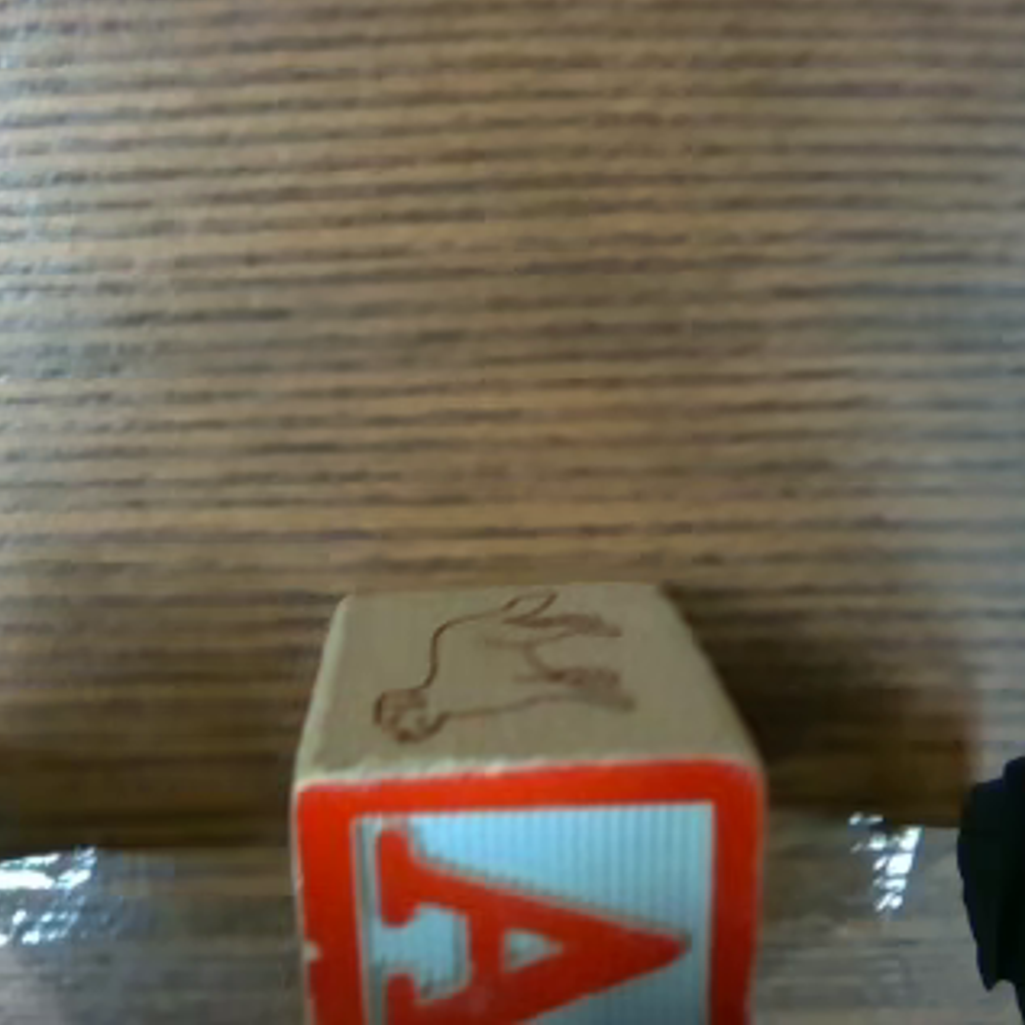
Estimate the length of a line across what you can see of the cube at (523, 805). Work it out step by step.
Actual span ≈ 3.0 cm
Opposite edges: (295, 805), (764, 805)
Span in the image = 764 − 295 = 469 px
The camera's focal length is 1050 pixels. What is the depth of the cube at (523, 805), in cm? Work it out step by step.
Depth = focal length × actual span ÷ span in the image = 1050 × 3.0 ÷ 469 = 6.7 cm
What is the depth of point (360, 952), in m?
0.068
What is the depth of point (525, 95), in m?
0.085
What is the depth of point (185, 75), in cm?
8.4
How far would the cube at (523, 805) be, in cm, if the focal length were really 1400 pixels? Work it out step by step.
Depth = focal length × actual span ÷ span in the image = 1400 × 3.0 ÷ 469 = 9.0 cm
